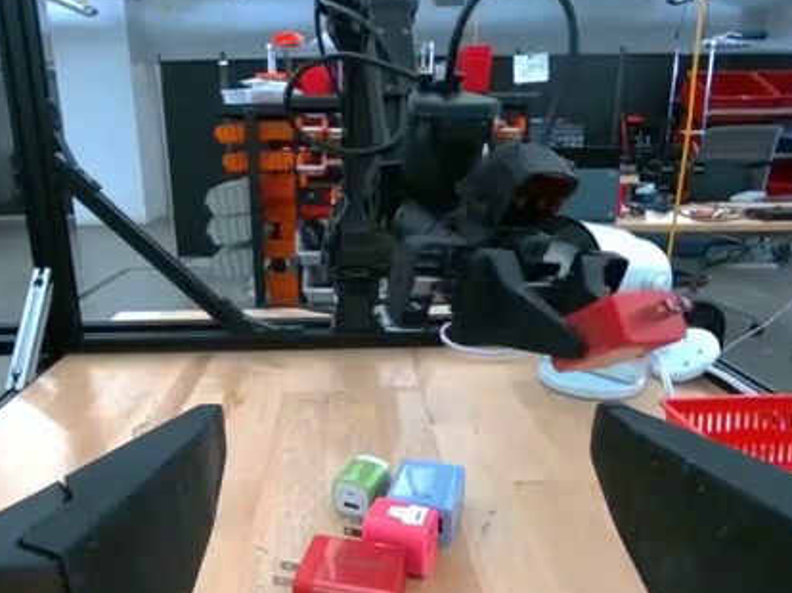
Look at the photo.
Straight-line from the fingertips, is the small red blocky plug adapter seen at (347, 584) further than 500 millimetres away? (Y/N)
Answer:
N
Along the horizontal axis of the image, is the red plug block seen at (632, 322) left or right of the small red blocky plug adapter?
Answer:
right
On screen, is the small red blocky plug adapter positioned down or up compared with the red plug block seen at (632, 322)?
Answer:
down
